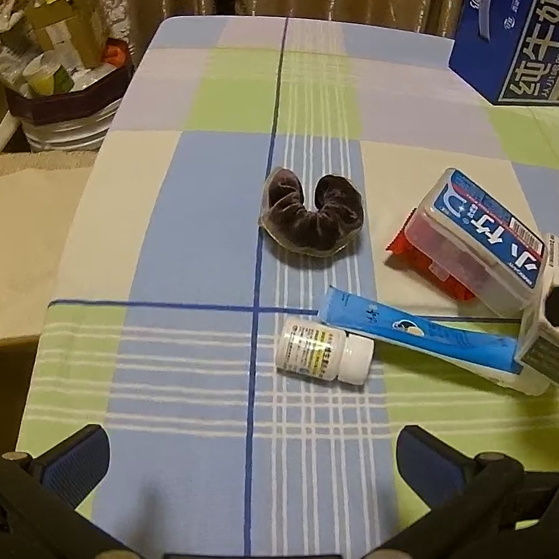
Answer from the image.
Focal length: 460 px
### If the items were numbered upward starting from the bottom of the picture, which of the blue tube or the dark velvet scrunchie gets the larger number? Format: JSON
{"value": "the dark velvet scrunchie"}

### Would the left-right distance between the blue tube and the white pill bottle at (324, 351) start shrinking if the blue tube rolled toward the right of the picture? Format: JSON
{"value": "no"}

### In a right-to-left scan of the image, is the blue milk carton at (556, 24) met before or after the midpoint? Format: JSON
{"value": "before"}

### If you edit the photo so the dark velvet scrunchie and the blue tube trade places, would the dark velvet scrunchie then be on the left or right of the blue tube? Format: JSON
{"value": "right"}

